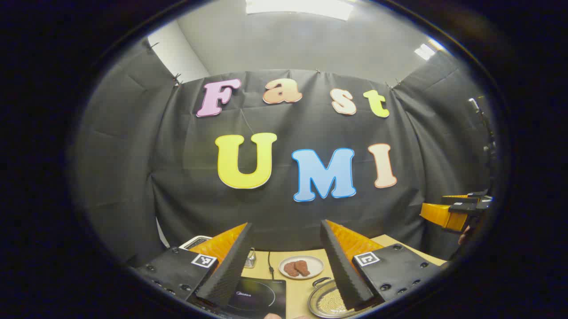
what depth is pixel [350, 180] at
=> 0.742 m, roughly.
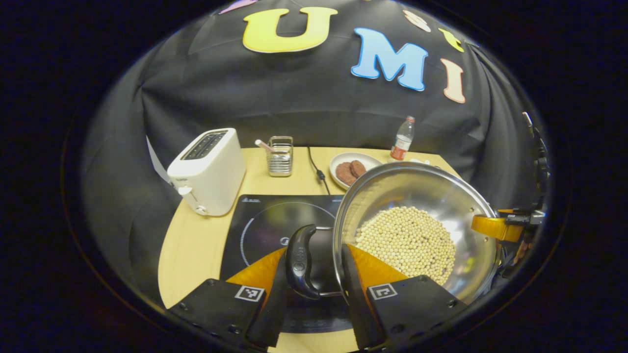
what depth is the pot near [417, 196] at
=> 0.236 m, roughly.
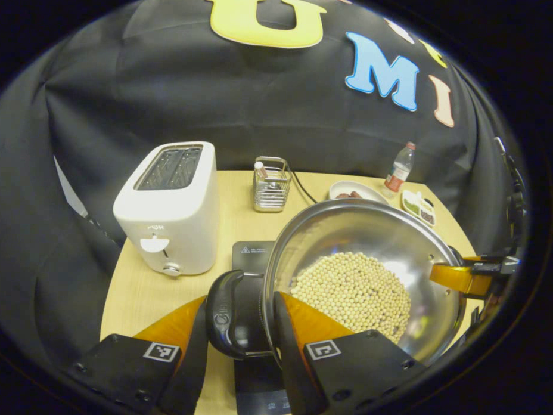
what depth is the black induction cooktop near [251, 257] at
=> 0.296 m, roughly.
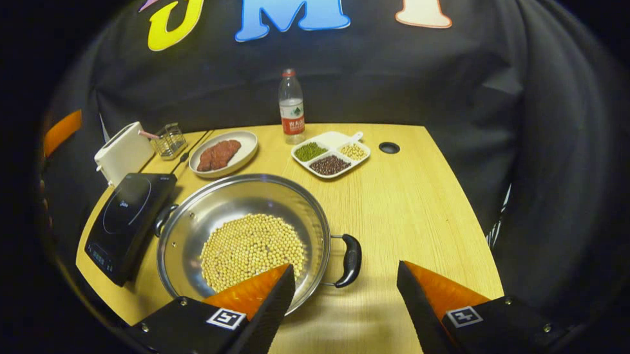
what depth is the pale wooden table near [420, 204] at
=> 0.342 m, roughly.
